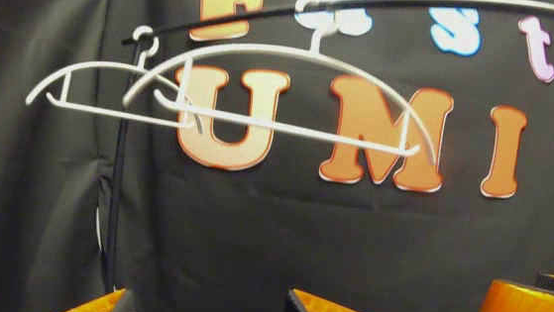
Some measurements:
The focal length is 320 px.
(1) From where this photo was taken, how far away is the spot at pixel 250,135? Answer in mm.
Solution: 860 mm
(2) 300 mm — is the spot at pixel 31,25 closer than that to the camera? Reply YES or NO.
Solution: NO
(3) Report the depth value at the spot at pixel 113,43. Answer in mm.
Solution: 866 mm
